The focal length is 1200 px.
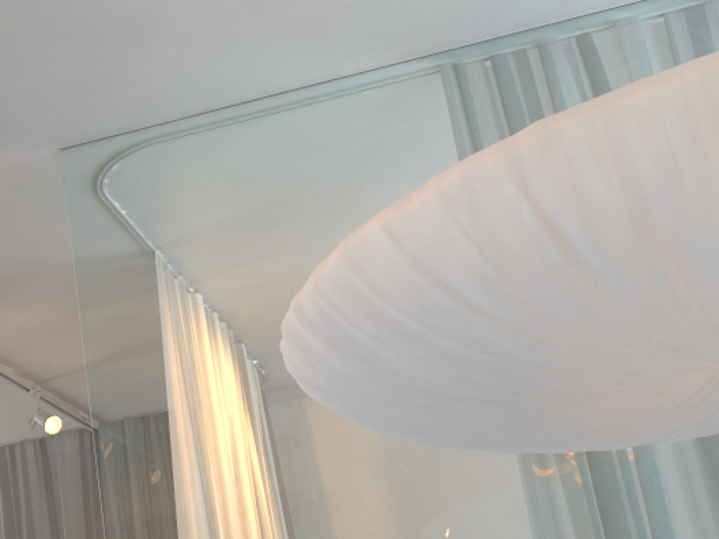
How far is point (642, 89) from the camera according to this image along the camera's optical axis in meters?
1.29

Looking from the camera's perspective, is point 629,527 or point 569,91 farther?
point 569,91

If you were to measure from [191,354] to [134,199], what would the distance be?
0.51m

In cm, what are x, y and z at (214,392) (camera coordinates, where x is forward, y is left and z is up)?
(321, 39, -33)

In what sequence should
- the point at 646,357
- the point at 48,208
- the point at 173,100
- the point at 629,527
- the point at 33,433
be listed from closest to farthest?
the point at 646,357 < the point at 629,527 < the point at 173,100 < the point at 48,208 < the point at 33,433

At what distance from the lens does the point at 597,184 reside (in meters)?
1.33

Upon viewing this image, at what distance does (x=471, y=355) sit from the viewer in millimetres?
1606

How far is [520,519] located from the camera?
9.79 ft

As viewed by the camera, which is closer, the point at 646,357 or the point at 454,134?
the point at 646,357

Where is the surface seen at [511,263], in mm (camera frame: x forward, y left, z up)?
(1428, -175, 6)

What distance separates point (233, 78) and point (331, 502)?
1.20m

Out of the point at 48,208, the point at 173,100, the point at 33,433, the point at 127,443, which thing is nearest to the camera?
the point at 127,443

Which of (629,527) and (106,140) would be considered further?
(106,140)

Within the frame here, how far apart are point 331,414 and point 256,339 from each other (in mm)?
297

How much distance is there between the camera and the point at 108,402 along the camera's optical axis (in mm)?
3242

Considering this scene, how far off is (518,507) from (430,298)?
5.30 ft

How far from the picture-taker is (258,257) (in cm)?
332

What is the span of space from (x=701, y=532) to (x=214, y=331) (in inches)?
52.8

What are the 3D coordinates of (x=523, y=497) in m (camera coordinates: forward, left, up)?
(3.00, -0.41, -0.57)

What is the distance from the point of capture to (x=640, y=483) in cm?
297

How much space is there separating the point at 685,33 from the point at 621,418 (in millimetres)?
1712

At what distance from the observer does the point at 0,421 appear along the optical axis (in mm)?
5984

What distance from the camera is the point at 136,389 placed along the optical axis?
3241 mm
